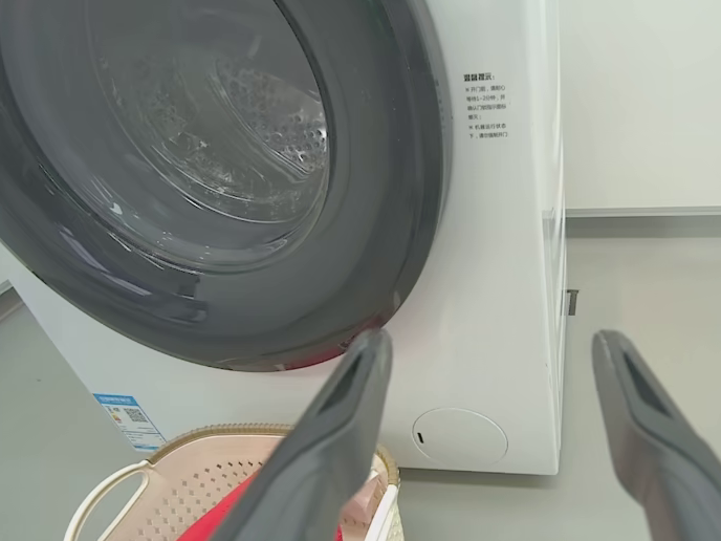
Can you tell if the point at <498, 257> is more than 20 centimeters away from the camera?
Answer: yes
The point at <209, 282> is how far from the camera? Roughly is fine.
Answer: roughly 52 centimeters
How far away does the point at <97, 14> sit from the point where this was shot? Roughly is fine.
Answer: roughly 47 centimeters
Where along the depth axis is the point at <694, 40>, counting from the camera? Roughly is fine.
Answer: roughly 76 centimeters
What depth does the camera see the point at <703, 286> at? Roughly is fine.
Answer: roughly 79 centimeters
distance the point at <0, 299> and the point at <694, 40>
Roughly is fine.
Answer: roughly 151 centimeters
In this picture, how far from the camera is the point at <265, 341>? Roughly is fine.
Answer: roughly 49 centimeters
